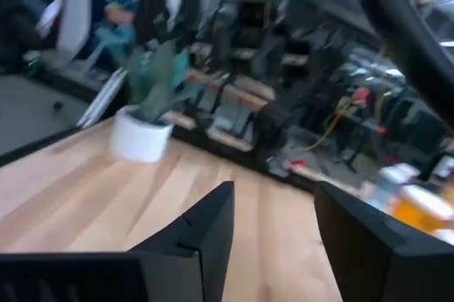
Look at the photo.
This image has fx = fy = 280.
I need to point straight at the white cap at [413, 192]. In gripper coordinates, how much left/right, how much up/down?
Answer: right: 0.181 m, down: 0.111 m
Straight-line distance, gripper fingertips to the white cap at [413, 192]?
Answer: approx. 0.289 m
